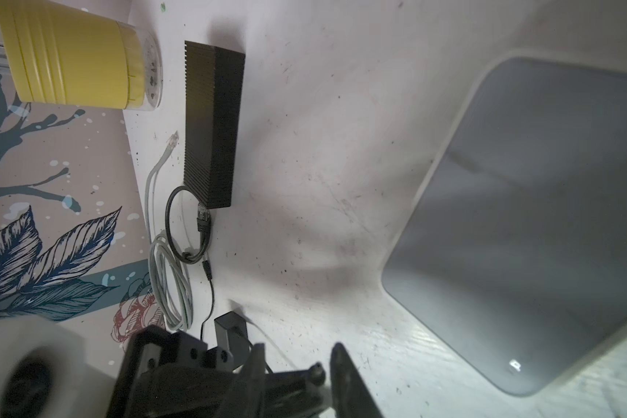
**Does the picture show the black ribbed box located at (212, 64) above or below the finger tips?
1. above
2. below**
1. above

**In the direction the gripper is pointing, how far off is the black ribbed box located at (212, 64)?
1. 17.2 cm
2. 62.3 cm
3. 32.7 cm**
1. 17.2 cm

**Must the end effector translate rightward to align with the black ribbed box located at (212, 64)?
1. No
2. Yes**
1. No

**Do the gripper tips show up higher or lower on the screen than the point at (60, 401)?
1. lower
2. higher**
2. higher

